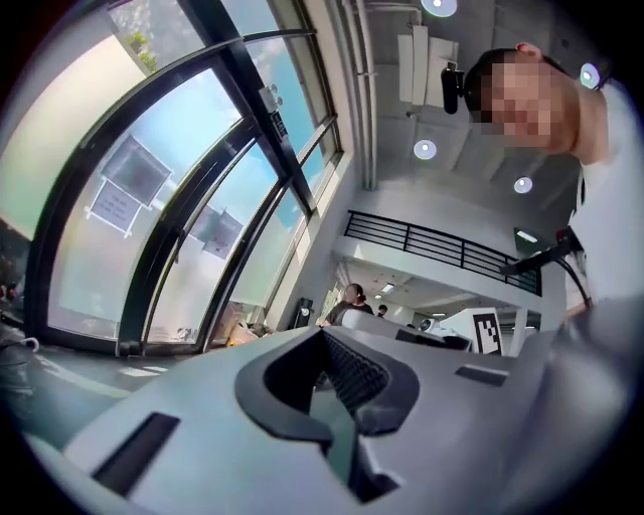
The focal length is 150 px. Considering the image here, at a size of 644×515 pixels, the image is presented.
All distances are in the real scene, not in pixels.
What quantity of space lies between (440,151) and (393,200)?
2127mm

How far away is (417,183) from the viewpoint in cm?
385.7

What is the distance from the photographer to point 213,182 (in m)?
1.074

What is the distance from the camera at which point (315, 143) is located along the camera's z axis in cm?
215.7

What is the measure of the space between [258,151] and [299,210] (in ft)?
4.099

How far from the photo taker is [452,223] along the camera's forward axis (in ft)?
10.628

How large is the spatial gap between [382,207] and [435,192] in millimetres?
1758

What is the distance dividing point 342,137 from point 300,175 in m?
1.954

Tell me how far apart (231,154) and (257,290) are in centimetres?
174.3

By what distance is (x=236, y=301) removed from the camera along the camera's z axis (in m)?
1.776

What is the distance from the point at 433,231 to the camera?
331.1 cm

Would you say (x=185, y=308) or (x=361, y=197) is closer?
(x=185, y=308)

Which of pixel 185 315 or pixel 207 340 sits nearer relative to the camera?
pixel 185 315

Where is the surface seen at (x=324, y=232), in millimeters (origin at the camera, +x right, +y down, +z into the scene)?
(93, -477, 2968)

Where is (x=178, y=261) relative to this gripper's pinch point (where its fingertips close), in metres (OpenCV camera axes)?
(-1.128, -0.020, 0.833)

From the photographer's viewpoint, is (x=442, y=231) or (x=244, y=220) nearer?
(x=244, y=220)

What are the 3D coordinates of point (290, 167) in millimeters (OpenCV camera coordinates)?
(-391, -1190, 1819)

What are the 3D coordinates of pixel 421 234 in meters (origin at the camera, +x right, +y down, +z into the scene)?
(2.542, -0.553, 3.365)

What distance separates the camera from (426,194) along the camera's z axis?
3688 millimetres

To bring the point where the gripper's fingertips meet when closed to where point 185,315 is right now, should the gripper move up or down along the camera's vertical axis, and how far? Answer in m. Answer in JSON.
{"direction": "down", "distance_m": 0.514}

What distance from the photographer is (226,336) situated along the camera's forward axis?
167.2cm

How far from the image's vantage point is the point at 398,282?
439.7 cm

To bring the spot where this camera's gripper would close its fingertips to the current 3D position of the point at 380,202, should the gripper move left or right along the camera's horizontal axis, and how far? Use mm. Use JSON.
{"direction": "right", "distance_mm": 1719}

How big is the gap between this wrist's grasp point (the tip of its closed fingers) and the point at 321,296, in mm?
3917

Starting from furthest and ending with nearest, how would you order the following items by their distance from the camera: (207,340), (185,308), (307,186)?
(307,186)
(207,340)
(185,308)

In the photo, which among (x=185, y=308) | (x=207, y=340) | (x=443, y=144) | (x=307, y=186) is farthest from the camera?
(x=443, y=144)

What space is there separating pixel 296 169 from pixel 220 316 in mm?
2108
